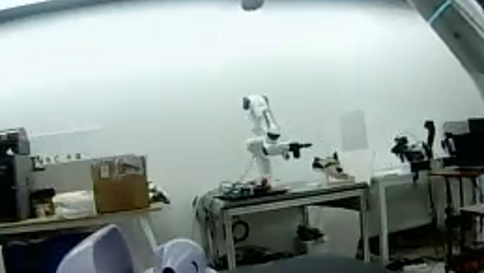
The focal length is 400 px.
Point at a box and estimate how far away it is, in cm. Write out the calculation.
Position in the image: (116, 176)
Endpoints: (117, 156), (122, 210)
Size in pixels = sqrt((122 - 117)^2 + (210 - 156)^2) = 54 px
Real size: about 34.2 cm
Depth = focal length * real size / size in pixels = 400 * 34.2 / 54 = 253.3 cm
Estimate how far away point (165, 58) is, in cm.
310.0
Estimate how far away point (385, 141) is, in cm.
315.5
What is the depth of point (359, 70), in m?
3.188
